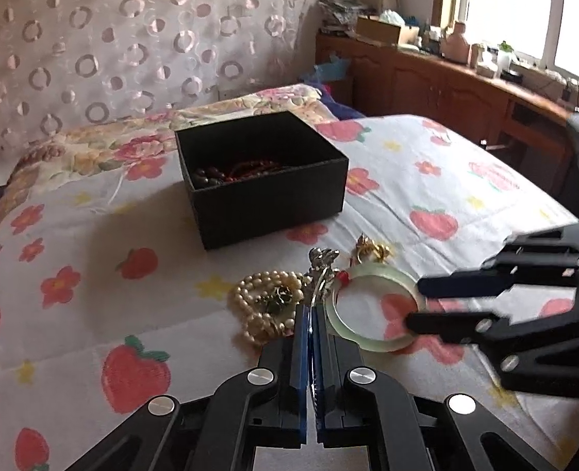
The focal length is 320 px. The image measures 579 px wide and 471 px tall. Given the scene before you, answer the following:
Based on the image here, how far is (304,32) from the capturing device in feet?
6.377

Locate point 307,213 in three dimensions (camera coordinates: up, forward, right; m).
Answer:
(0.019, 0.269, 0.015)

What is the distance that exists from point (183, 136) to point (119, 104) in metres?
1.862

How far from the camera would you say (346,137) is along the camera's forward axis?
41.8 cm

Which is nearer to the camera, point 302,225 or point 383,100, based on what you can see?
point 302,225

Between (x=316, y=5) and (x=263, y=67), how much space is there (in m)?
0.626

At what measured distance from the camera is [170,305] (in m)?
0.210

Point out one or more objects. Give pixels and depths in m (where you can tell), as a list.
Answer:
- pearl string (260, 301)
- black box (259, 177): 0.226 m

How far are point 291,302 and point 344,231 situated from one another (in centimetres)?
9.1

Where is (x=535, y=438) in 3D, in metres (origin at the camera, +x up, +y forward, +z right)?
(-0.127, 0.120, 0.149)

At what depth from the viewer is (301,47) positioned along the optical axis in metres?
2.005

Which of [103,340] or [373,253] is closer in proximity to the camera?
[103,340]

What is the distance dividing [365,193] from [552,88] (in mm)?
1553

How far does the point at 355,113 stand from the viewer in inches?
48.26

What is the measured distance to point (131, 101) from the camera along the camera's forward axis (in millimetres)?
1734

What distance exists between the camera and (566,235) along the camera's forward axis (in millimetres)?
143

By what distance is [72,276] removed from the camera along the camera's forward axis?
0.226 meters

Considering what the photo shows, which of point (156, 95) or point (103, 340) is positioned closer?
point (103, 340)
